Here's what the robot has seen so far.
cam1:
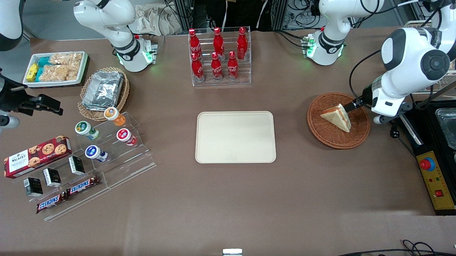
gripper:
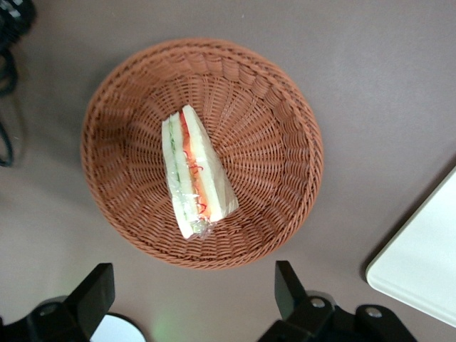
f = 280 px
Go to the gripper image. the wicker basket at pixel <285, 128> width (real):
28.6 centimetres
